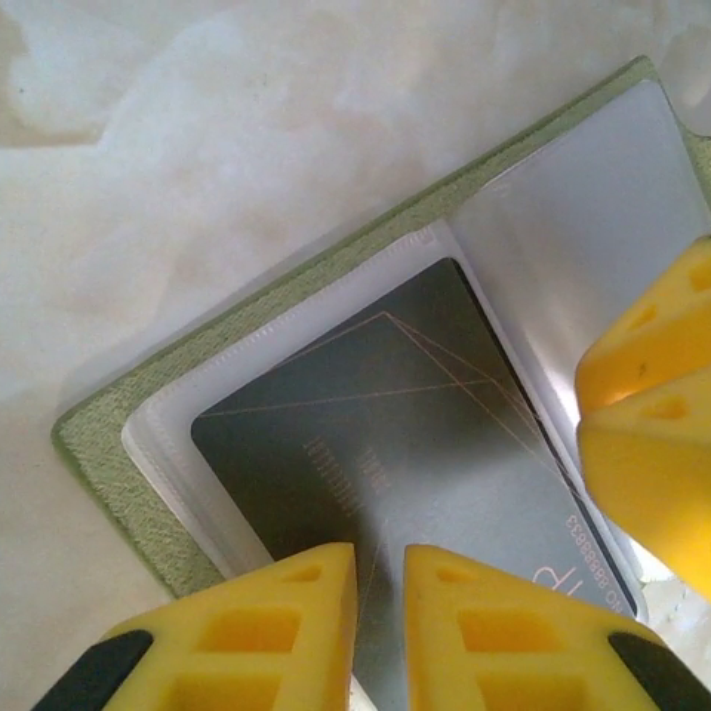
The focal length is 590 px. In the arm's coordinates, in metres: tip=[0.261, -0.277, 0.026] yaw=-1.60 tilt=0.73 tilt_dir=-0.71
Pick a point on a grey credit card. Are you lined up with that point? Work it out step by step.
Grey credit card: at (394, 436)
Where the gripper would land if it went straight down: (360, 564)
Gap right in the picture ≈ 0.006 m
Gap up in the picture ≈ 0.021 m
Picture right, in the arm's axes = (cos(yaw), sin(yaw)) = (cos(-1.60), sin(-1.60)) = (-0.029, -1.000)
Picture up, in the arm's axes = (-sin(yaw), cos(yaw)) = (1.000, -0.029)
Move = gap right × picture right + gap up × picture up = 0.006 × (-0.029, -1.000) + 0.021 × (1.000, -0.029) = (0.021, -0.007) m
Target = tip + move = (0.261, -0.277) + (0.021, -0.007) = (0.282, -0.284) m
Distance to move = √(0.021² + (-0.007)²) = 0.022 m
Lined up (within 0.02 m)? 0.022 ≥ 0.02, so no
